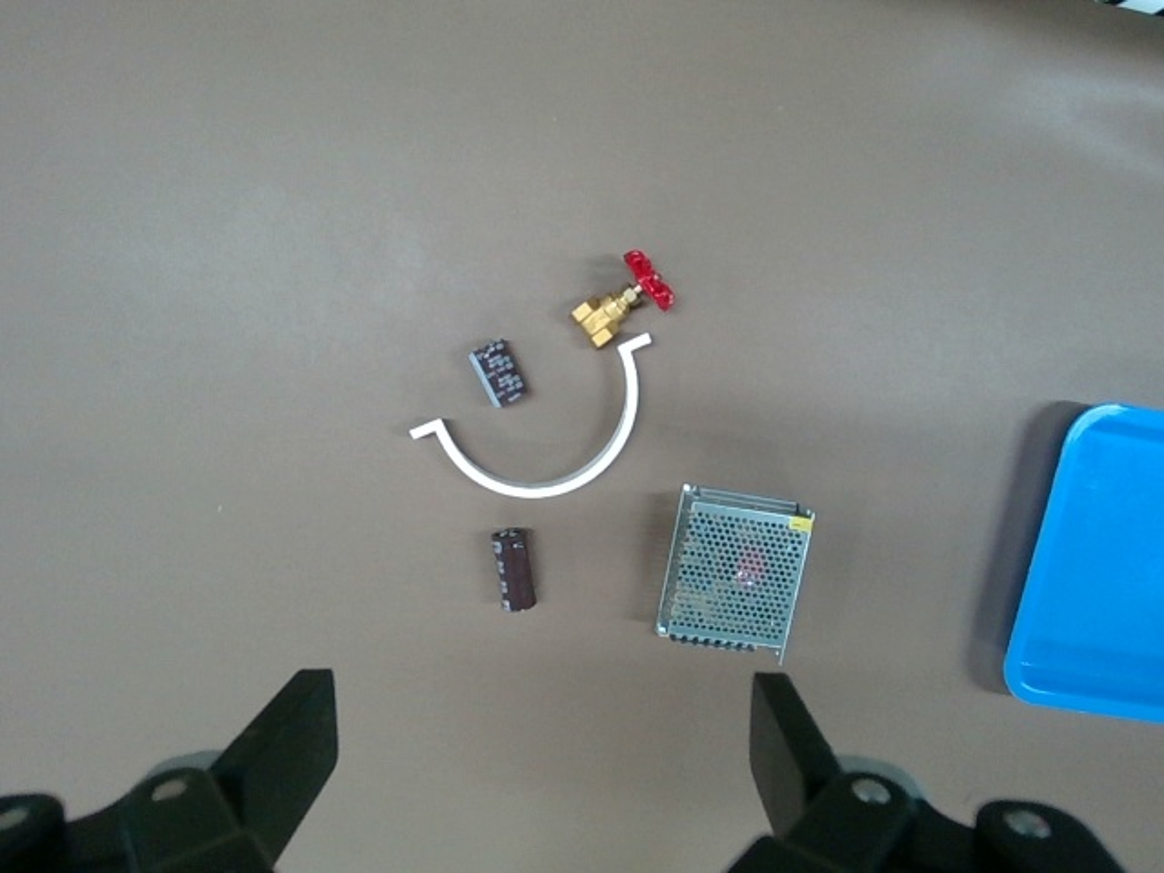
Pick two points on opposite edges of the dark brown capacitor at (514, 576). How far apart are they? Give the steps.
True size ≈ 6.5 cm
Edge pixels: (509, 530), (518, 609)
Apparent size = sqrt((518 - 509)^2 + (609 - 530)^2) = 80 px
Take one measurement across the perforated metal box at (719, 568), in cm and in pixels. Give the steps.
True size ≈ 10.4 cm
Edge pixels: (670, 559), (799, 584)
Apparent size = sqrt((799 - 670)^2 + (584 - 559)^2) = 131 px
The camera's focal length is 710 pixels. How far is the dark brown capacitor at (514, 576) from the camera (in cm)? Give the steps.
Depth = focal length * true size / apparent size = 710 * 6.5 / 80 = 57.7 cm
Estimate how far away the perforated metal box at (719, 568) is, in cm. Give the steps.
Depth = focal length * true size / apparent size = 710 * 10.4 / 131 = 56.4 cm
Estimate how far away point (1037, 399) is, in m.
0.595
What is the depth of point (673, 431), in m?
0.576
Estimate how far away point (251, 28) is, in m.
0.512
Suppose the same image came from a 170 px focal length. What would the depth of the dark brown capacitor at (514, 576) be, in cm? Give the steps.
Depth = focal length * true size / apparent size = 170 * 6.5 / 80 = 13.8 cm
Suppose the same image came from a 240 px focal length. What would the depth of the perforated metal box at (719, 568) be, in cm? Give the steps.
Depth = focal length * true size / apparent size = 240 * 10.4 / 131 = 19.1 cm
